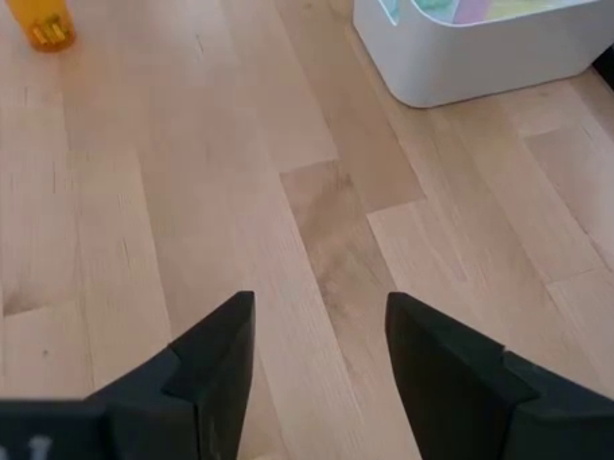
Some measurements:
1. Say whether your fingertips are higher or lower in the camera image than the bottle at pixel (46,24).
lower
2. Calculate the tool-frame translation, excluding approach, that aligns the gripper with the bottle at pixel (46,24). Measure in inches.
left: 7.7, then up: 3.8
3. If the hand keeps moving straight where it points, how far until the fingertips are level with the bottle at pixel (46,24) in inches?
11.2
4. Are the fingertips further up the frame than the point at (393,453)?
yes
